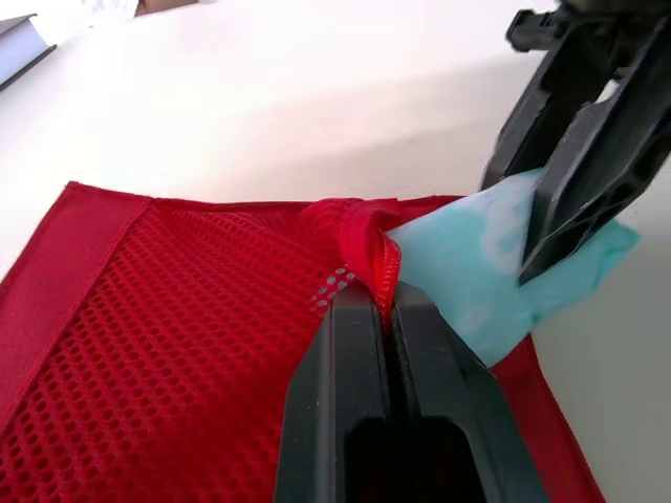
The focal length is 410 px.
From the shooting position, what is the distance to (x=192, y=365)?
11.1 cm

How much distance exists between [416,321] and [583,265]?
0.076m

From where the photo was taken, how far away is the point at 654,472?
0.104m

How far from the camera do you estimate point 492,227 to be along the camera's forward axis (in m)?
0.110

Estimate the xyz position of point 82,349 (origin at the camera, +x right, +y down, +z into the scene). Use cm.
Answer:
(-7.9, 2.8, 12.5)

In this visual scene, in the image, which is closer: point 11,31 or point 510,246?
point 510,246

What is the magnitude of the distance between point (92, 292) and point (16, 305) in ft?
0.098

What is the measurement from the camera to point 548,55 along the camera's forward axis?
126 millimetres

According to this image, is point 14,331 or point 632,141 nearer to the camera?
point 632,141

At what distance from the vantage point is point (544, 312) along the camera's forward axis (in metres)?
0.118

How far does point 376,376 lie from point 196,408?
0.202 ft

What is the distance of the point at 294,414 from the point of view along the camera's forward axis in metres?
0.060

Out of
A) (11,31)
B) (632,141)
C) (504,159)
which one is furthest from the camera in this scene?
(11,31)

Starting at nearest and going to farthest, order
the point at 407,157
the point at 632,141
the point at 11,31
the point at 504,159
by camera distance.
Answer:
the point at 632,141 → the point at 504,159 → the point at 407,157 → the point at 11,31

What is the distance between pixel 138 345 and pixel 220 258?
0.037 meters

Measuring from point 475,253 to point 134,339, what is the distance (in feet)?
0.333

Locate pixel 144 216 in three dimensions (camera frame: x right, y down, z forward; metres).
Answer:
(-0.075, -0.016, 0.158)

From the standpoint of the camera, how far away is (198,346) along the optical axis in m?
0.115

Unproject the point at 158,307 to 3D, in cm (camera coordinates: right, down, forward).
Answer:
(-5.7, 1.6, 13.1)

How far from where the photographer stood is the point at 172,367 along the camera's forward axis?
11.2 centimetres

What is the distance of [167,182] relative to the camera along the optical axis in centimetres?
23.7

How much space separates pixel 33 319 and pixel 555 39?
19.1 centimetres

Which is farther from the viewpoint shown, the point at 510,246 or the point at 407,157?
the point at 407,157
